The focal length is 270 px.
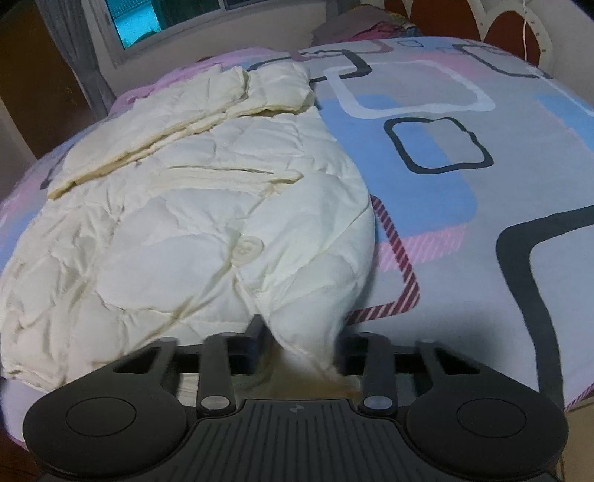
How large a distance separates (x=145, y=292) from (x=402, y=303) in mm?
168

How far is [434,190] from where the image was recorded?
21.7 centimetres

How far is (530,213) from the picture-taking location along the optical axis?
184mm

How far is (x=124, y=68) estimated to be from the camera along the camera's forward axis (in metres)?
1.37

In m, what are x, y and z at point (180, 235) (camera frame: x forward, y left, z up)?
(0.188, 0.083, 0.015)

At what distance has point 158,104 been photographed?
37.4cm

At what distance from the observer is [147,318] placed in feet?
0.51

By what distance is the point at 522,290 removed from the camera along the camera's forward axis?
149 millimetres

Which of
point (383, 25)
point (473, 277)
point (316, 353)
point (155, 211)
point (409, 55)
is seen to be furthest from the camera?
point (383, 25)

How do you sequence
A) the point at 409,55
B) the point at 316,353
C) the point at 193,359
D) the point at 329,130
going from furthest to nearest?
the point at 409,55 > the point at 329,130 > the point at 316,353 > the point at 193,359

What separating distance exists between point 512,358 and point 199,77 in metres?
0.64

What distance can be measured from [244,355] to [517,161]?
0.33 metres

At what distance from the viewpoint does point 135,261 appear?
18.4cm

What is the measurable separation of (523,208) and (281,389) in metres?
0.25

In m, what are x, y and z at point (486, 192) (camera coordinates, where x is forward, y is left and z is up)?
(0.206, -0.175, 0.059)

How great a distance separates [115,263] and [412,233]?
235 millimetres

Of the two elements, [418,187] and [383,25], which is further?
[383,25]

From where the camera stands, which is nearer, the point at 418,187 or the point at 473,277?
the point at 473,277

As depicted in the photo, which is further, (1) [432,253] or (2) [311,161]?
(2) [311,161]

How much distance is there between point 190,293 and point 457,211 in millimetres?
210

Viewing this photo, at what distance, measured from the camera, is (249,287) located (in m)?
0.16

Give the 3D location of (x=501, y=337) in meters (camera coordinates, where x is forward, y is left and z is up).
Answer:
(0.137, -0.131, -0.052)

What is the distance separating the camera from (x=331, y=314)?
4.87 inches
